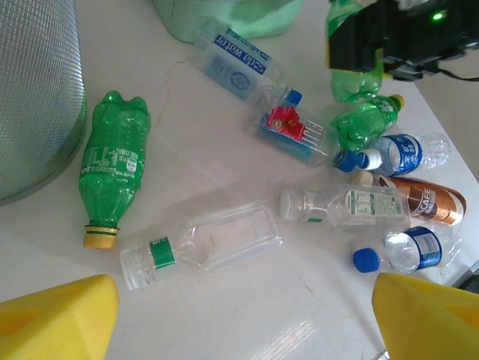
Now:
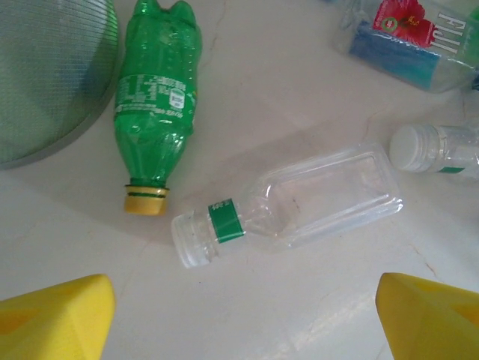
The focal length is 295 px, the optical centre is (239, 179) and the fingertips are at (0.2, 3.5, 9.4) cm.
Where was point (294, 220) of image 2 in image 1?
[211, 252]
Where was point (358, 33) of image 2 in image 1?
[259, 126]
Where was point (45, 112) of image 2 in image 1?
[29, 168]
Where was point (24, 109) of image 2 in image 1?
[14, 165]
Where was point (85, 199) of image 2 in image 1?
[46, 236]
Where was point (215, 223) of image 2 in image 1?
[154, 254]
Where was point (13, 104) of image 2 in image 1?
[7, 161]
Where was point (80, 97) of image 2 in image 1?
[55, 157]
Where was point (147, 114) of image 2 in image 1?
[109, 175]
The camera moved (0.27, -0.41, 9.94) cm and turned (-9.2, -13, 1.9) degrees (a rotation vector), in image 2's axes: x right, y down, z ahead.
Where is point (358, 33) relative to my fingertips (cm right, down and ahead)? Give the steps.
Same point in image 1: (259, 126)
Lens distortion: small
Corrected for the turn = (259, 126) rotated by (9.2, 13, -1.9) degrees = (328, 70)
Shift in y = 70 - 33 = 37 px
Pixels from centre = 70 - 179 = -109 px
Depth = (focal length * move down - pixels from centre * move ahead) / shift = (295 * (-0.41) - (-109) * 9.94) / 37 = (-120.95 - (-1083.46)) / 37 = 962.51 / 37 = 26.0 cm
Right of the camera ~ 10.6 cm
Down from the camera ~ -13.1 cm
From the fingertips = (right, down, depth) - fingertips = (10.6, -13.1, 26.0) - (0.2, 3.5, 9.4) = (10.4, -16.6, 16.6) cm
Between the fingers? no
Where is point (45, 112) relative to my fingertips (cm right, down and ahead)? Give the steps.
Same point in image 1: (29, 168)
Lens distortion: small
Corrected for the turn = (29, 168) rotated by (9.2, 13, -1.9) degrees = (114, 129)
Shift in x = 114 - 45 = 69 px
Pixels from centre = 114 - 239 = -125 px
Depth = (focal length * move right - pixels from centre * move ahead) / shift = (295 * 0.27 - (-125) * 9.94) / 69 = (79.65 - (-1242.5)) / 69 = 1322.15 / 69 = 19.2 cm
Right of the camera ~ -12.9 cm
Down from the camera ~ -4.4 cm
From the fingertips = (right, down, depth) - fingertips = (-12.9, -4.4, 19.2) - (0.2, 3.5, 9.4) = (-13.1, -7.9, 9.8) cm
Between the fingers? no
